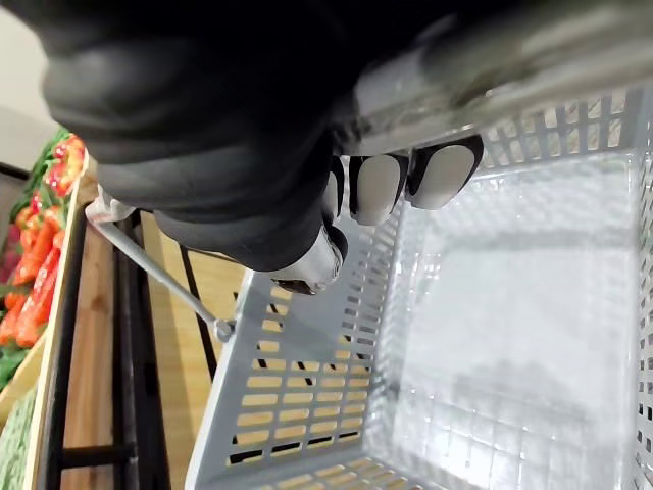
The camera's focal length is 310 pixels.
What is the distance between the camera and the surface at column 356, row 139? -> 7.1 centimeters.
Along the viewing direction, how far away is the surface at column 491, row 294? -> 28.5 centimeters.
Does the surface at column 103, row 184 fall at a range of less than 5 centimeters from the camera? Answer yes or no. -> No.
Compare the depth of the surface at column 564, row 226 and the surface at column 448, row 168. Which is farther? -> The surface at column 564, row 226.
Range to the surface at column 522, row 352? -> 25.9 centimeters.
